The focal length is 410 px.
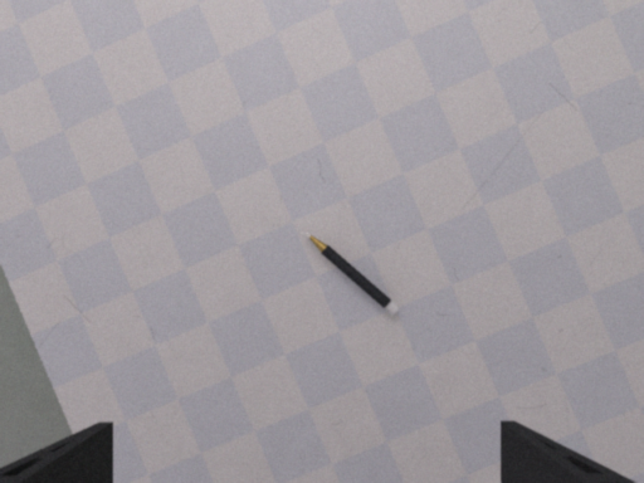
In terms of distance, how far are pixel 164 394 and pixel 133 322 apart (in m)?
0.059

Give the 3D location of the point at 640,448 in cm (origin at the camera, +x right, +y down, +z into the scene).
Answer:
(23.1, 15.0, 30.0)

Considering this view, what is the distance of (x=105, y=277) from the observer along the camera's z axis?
317 millimetres

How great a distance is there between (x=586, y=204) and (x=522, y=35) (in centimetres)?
13.1

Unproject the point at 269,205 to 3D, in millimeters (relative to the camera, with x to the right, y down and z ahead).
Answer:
(-39, -27, 310)

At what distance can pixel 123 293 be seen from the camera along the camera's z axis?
31.7 centimetres

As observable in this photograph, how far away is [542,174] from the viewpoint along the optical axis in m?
0.301

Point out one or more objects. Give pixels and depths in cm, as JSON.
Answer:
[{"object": "pen", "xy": [355, 276], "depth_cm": 30.0}]

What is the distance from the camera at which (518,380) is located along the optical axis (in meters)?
0.303

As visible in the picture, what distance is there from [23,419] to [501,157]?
694 mm

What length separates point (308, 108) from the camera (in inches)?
12.12

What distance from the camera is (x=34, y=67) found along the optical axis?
318mm

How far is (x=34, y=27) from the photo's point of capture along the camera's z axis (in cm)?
31.7

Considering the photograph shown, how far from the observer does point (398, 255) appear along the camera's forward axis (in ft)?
1.005

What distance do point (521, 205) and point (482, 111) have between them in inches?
2.93
